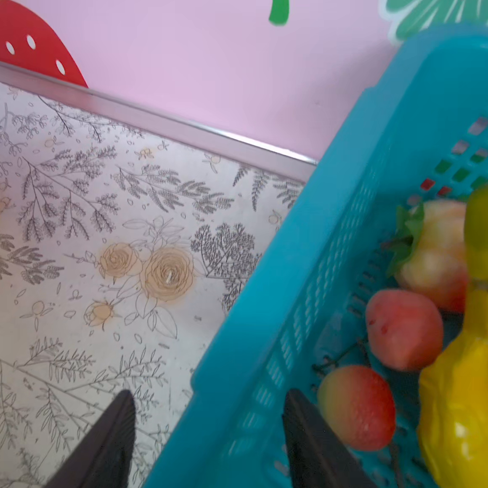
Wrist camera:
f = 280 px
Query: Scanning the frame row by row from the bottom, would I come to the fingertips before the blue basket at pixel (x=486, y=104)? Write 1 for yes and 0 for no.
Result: 1.
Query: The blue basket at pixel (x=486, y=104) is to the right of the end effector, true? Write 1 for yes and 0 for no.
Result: 1
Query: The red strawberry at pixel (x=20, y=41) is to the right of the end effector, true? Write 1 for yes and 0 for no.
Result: 0
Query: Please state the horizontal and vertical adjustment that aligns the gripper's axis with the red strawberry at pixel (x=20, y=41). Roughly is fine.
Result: Shift 20 centimeters to the left and 14 centimeters up.
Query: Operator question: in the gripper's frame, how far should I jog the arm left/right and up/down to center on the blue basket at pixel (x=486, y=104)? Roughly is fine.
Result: The sideways and vertical offset from the gripper's axis to the blue basket at pixel (x=486, y=104) is 14 centimeters to the right and 8 centimeters up.
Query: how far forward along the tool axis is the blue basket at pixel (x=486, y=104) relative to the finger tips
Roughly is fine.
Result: The blue basket at pixel (x=486, y=104): 10 centimeters.
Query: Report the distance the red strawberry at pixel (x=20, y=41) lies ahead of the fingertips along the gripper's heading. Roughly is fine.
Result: About 30 centimeters along the axis.
